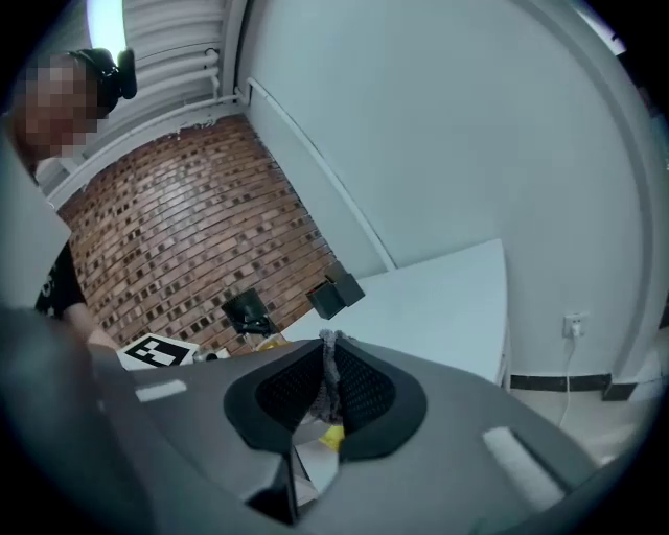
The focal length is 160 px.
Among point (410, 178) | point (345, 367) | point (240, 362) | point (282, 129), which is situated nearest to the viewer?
point (240, 362)

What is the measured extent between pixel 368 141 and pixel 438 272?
0.476 m

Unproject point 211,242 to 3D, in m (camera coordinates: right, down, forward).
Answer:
(-0.652, -0.107, 0.718)

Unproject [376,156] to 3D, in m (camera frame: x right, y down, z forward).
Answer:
(0.146, -0.362, 0.466)

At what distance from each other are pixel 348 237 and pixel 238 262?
597mm

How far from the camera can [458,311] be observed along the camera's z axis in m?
0.220

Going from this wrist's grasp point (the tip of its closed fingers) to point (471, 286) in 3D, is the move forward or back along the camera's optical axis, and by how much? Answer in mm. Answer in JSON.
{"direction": "forward", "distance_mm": 138}

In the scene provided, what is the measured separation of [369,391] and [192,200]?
1132mm

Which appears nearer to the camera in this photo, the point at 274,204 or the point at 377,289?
the point at 377,289

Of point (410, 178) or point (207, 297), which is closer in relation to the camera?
point (410, 178)

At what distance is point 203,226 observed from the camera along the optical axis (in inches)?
27.93

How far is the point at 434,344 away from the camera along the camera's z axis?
199 mm

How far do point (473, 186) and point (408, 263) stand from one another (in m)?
0.363

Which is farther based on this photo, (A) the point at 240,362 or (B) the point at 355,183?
(B) the point at 355,183

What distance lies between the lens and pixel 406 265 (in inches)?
24.12

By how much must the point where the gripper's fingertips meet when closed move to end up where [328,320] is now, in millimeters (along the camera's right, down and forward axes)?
(-11, 152, 436)

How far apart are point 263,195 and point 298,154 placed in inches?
12.98

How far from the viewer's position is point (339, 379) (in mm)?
94

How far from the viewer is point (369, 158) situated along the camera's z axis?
1.607 feet

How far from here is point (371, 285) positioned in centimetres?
63.0

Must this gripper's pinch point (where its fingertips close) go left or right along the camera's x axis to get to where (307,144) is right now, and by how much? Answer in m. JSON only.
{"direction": "left", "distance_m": 0.117}

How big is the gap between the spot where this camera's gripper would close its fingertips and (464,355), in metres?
0.189

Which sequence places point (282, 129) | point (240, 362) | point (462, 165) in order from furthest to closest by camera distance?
point (282, 129), point (462, 165), point (240, 362)

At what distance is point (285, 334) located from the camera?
63.5cm

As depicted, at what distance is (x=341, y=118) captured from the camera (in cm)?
46.7

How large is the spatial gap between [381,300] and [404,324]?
0.163 metres

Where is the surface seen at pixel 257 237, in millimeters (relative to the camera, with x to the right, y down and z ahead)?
(-429, -142, 833)
